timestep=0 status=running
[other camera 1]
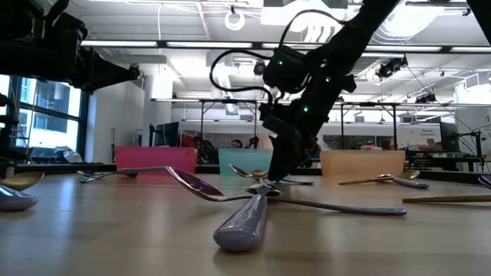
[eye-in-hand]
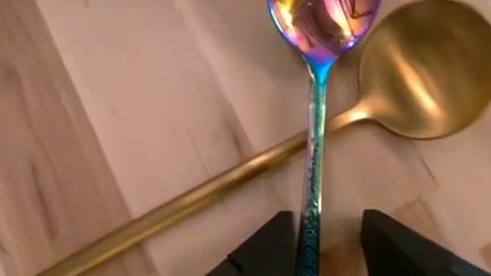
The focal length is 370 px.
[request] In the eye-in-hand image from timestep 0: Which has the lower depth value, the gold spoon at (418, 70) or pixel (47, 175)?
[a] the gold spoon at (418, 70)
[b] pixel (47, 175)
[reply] a
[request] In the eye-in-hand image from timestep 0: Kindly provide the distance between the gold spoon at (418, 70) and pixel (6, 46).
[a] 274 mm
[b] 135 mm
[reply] b
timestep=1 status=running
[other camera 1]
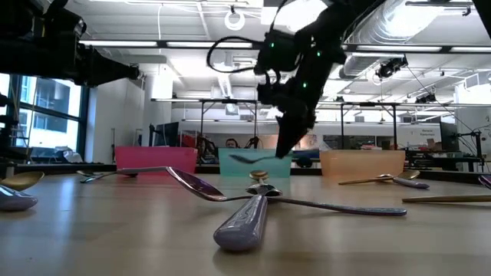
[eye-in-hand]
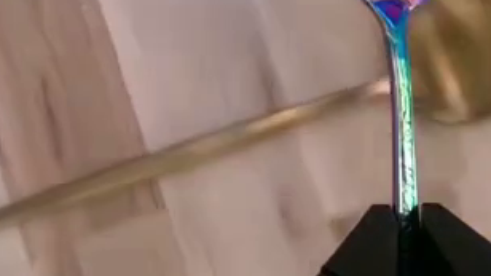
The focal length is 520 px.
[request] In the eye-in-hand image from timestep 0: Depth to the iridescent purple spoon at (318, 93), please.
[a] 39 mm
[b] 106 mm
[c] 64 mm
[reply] b
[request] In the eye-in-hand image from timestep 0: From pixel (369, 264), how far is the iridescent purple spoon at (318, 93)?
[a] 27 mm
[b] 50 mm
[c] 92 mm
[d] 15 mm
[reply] b
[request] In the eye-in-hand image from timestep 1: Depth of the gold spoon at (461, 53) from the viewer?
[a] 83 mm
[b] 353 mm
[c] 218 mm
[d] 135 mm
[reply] d
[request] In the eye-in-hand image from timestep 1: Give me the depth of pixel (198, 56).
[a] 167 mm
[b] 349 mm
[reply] a
